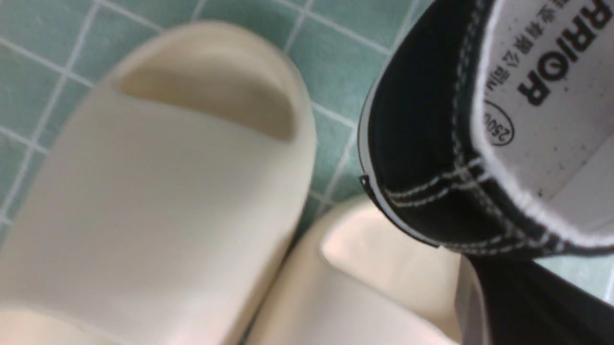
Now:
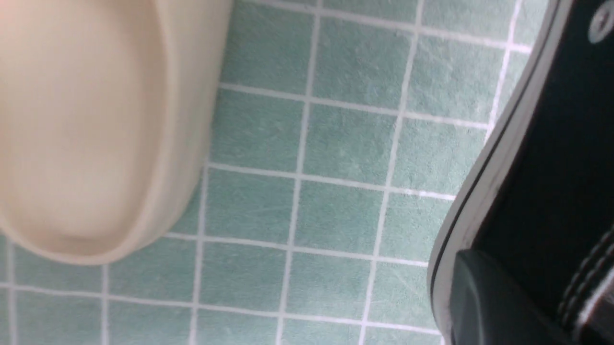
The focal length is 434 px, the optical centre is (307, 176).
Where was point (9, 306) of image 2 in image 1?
out of view
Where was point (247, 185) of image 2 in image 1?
out of view
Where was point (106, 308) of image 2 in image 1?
out of view
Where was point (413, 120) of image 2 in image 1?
out of view
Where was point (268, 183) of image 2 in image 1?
out of view
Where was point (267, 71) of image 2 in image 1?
out of view
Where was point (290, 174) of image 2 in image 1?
out of view
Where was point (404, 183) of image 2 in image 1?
out of view
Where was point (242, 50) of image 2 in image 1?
out of view
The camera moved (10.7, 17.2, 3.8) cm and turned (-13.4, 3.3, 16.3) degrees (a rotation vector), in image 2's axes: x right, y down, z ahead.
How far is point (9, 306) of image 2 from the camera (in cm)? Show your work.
Same point in image 1: out of view, so can't triangulate
Estimated depth ≈ 23.8 cm
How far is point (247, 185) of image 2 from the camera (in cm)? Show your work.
Same point in image 1: out of view, so can't triangulate
Estimated depth ≈ 23.1 cm
